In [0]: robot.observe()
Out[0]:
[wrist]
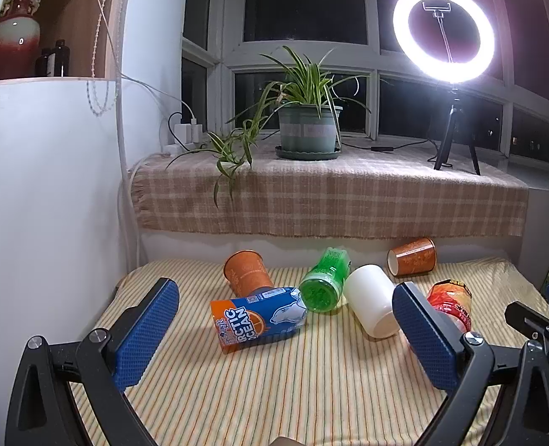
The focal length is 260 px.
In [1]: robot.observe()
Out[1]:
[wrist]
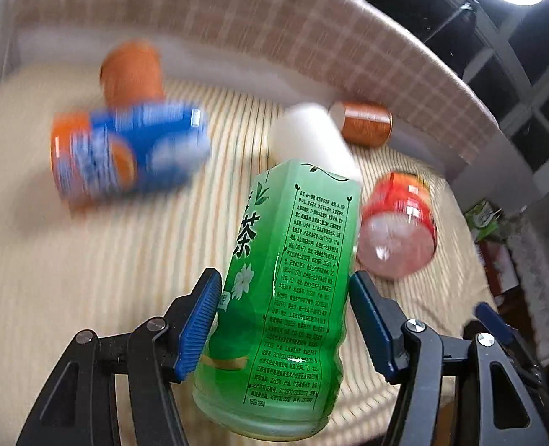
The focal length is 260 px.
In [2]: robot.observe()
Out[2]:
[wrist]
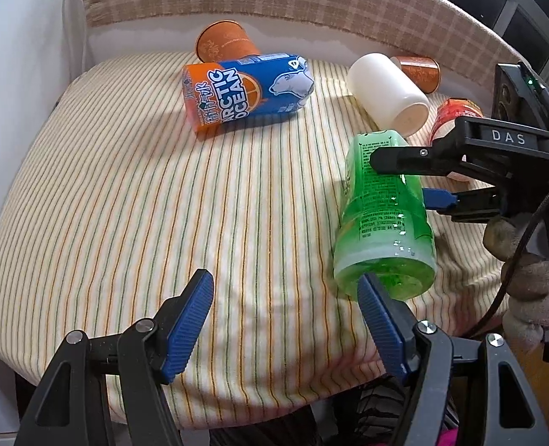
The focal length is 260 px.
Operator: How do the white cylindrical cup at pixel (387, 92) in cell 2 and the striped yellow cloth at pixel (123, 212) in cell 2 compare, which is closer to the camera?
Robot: the striped yellow cloth
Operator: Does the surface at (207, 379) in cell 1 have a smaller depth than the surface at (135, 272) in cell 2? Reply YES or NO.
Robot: YES
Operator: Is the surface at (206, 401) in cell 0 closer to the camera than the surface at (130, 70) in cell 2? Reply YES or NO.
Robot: YES
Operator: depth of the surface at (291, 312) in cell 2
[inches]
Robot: approx. 6.3 in
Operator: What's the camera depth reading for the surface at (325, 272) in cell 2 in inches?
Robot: approx. 6.9 in
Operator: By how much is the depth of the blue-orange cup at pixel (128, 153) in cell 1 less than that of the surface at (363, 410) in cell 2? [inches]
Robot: 5.8 in
